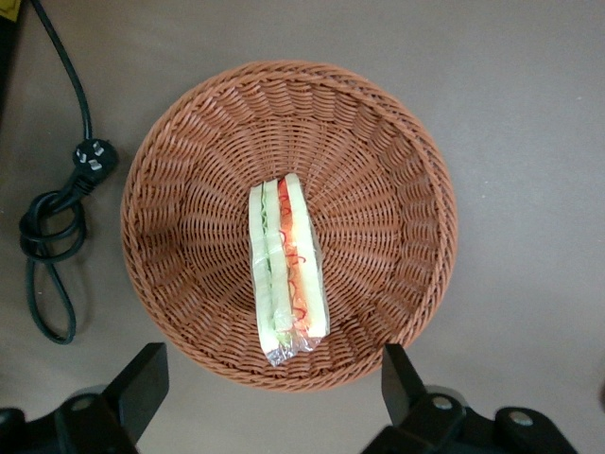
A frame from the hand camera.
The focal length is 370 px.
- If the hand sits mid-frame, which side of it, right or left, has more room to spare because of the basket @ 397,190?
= left
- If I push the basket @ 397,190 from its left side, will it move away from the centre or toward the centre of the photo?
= away from the centre
